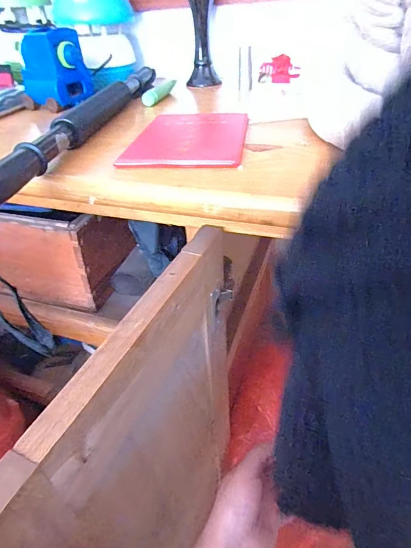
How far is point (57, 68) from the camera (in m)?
0.508
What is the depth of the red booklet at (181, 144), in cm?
41.3
